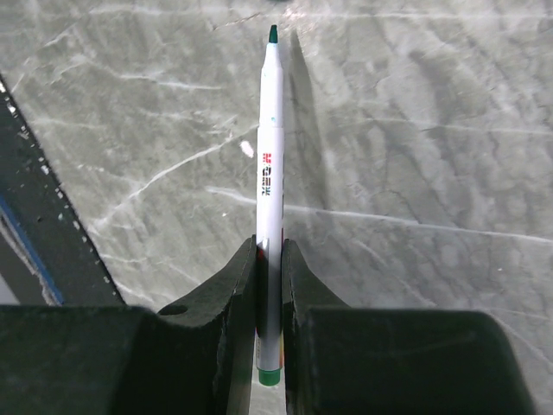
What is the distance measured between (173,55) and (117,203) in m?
0.10

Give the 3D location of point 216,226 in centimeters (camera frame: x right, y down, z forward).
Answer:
(-3.5, 1.1, 17.8)

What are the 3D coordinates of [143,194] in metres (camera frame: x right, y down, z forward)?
(-0.078, -0.006, 0.189)

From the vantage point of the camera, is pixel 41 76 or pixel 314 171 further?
pixel 41 76

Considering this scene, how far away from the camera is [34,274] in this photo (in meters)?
0.25

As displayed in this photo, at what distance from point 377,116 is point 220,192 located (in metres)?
0.08

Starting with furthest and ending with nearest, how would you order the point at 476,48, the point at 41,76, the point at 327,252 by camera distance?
the point at 41,76, the point at 327,252, the point at 476,48

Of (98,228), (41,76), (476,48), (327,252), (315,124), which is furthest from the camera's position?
(98,228)

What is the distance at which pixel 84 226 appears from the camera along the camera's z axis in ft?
0.71

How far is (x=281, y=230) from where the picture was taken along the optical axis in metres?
0.13

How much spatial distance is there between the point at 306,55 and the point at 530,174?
0.303 ft

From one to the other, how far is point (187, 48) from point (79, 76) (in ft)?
0.23

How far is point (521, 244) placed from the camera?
129 millimetres

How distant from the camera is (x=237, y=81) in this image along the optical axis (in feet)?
0.47

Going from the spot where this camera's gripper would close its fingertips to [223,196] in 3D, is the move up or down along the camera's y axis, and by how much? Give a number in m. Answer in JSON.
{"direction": "up", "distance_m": 0.023}

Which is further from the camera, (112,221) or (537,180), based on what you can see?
(112,221)

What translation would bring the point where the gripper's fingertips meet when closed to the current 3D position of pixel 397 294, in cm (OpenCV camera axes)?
(5.8, 2.2, 0.7)

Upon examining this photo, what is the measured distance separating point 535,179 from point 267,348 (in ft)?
0.38

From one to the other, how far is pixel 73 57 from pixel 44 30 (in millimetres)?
20

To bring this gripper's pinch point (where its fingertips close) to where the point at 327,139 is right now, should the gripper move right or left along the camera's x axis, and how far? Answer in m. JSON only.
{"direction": "right", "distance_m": 0.024}

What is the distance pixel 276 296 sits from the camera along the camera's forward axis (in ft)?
0.42

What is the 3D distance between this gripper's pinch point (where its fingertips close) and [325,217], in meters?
0.03

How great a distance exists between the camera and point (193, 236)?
7.36 inches

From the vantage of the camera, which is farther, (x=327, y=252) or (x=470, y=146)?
(x=327, y=252)

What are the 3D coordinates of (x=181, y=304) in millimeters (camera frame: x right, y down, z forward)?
(-24, 23, 80)

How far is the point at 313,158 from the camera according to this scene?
0.15 meters

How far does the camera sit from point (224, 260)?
0.19 m
